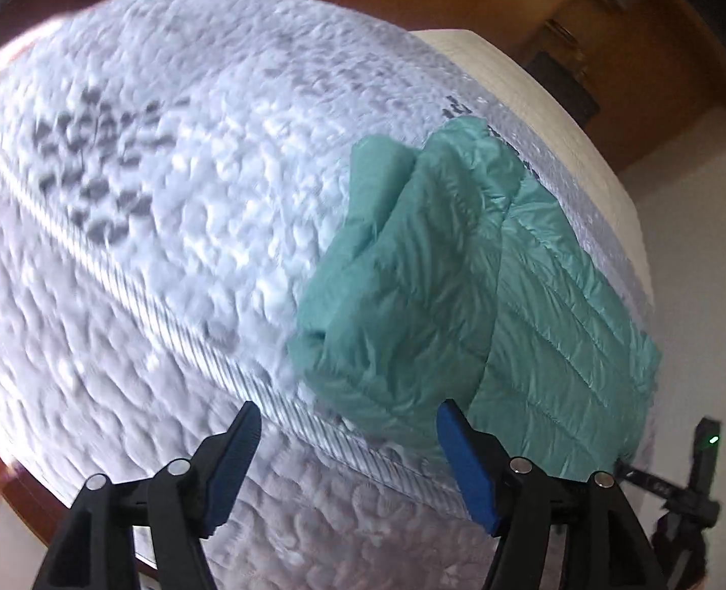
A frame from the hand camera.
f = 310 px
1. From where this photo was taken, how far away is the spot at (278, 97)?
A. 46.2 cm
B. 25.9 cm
B. 25.9 cm
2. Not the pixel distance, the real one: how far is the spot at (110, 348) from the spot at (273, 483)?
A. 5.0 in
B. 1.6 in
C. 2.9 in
A. 5.0 in
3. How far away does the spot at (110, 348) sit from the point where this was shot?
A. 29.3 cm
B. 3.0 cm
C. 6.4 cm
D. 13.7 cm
D. 13.7 cm
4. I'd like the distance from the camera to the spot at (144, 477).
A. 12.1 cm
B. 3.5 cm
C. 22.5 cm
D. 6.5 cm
A. 12.1 cm
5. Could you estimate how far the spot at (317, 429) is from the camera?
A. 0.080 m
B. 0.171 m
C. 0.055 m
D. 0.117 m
B. 0.171 m
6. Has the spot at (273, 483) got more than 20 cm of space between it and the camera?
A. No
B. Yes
A. No
